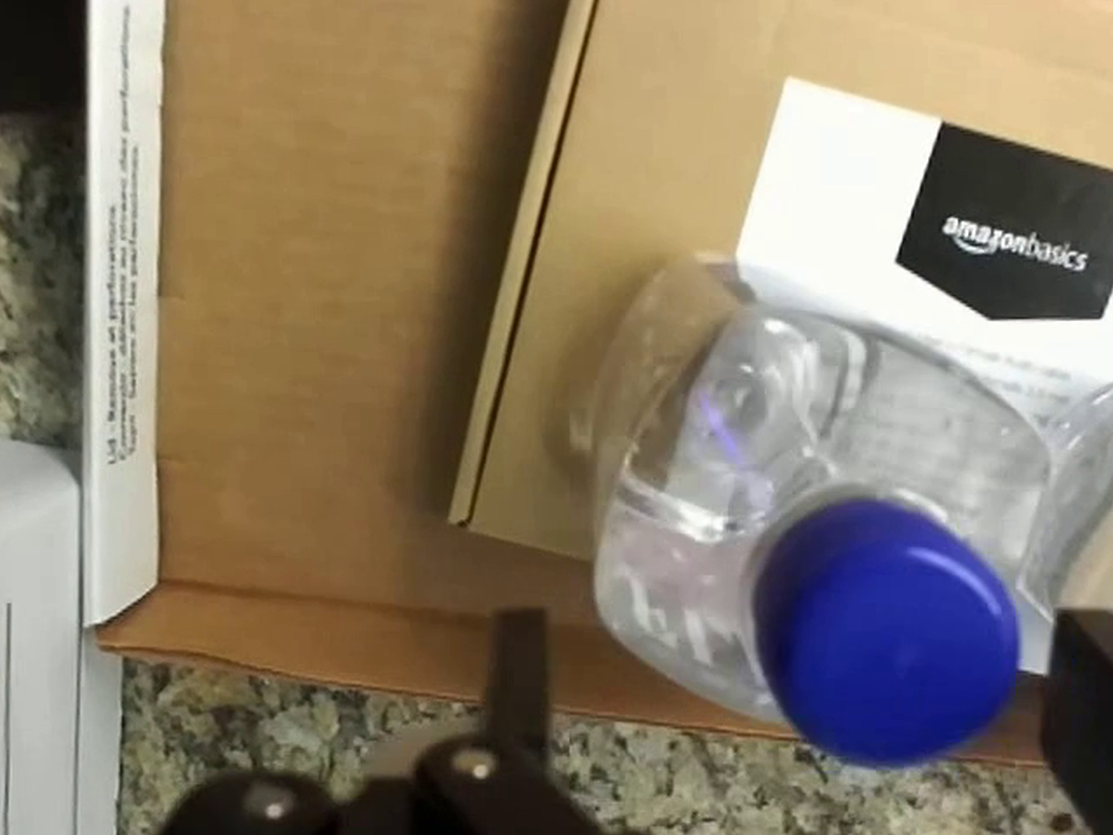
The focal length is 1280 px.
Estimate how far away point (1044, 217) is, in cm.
30.7
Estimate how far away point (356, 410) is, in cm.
34.9
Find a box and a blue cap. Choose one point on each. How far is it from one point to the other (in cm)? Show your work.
Box: pixel (356, 70), depth ≈ 32.3 cm
Blue cap: pixel (883, 602), depth ≈ 14.3 cm
Gap across the image ≈ 15.8 cm
Depth gap = 32.3 − 14.3 = 18.0 cm
Distance = √(gap across the image² + depth gap²) = √(15.8² + 18.0²) = 24.0 cm
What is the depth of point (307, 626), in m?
0.353
